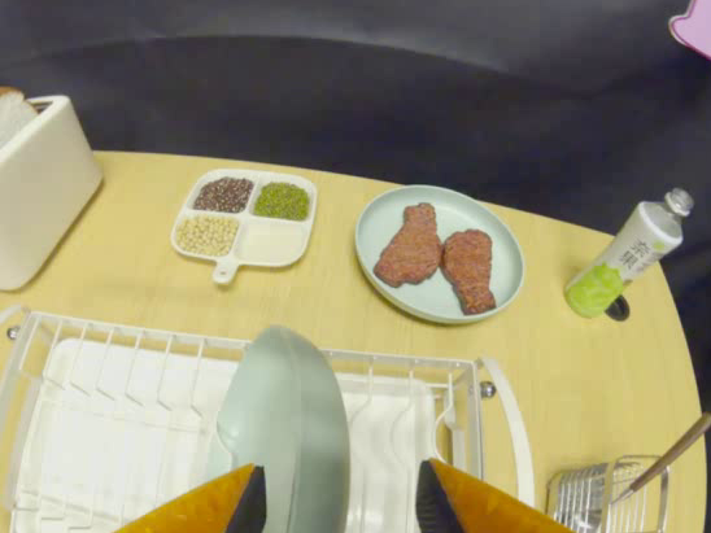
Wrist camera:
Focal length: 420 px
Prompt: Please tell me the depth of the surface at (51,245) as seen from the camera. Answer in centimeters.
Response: The camera is 39.5 centimeters from the surface at (51,245).

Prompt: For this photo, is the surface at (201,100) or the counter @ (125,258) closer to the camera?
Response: The counter @ (125,258) is the nearer one.

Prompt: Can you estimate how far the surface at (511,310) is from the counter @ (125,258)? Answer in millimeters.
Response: It's about 454 millimeters.

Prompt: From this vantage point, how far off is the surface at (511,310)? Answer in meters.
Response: Roughly 0.466 meters from the viewpoint.

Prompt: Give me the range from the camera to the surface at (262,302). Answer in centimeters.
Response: Estimated at 41.7 centimeters.

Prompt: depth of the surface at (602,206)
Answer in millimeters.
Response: I'd say 677 millimeters.

